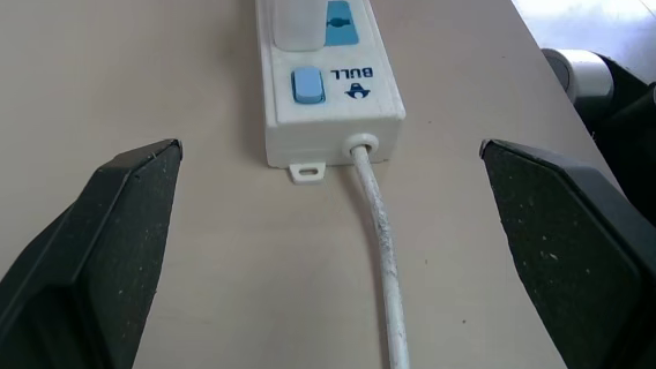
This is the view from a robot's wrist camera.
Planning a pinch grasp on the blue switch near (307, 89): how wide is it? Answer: 0.5 inches
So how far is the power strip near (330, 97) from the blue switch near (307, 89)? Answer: 0.4 inches
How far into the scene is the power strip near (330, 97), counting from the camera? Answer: 7.3 inches
